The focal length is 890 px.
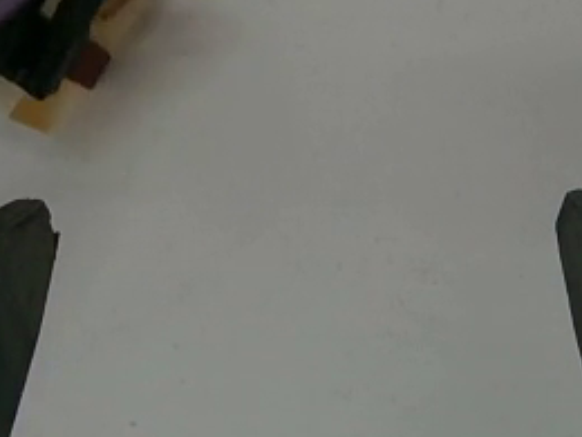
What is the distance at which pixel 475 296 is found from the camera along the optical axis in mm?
442

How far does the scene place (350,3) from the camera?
0.543 meters

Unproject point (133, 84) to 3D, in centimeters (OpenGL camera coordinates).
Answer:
(-11.0, 9.4, -61.6)

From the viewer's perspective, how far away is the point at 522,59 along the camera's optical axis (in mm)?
469

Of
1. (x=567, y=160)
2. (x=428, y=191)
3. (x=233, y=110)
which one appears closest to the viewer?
(x=567, y=160)

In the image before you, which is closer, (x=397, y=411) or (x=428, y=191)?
(x=397, y=411)

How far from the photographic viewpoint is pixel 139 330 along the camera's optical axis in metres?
0.542

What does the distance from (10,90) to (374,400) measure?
31.4cm

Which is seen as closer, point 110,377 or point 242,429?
point 242,429

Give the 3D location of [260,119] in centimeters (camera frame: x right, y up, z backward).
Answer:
(-1.8, 6.1, -54.8)

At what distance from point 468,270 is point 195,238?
17.5cm

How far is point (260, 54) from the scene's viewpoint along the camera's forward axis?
0.565 metres

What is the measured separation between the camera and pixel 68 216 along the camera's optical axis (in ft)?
1.981

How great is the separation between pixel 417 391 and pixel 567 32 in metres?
0.202

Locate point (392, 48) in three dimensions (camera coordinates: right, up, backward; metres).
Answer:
(0.060, 0.101, -0.516)

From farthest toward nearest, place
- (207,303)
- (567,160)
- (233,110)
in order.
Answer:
(233,110), (207,303), (567,160)

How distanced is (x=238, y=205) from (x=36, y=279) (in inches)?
15.36

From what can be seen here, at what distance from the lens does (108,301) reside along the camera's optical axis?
561 millimetres

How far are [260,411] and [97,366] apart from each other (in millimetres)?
120

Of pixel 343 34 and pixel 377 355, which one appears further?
pixel 343 34

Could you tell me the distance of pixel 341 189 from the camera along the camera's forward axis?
50.2 centimetres

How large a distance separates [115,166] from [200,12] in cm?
12.1

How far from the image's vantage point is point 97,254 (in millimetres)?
580
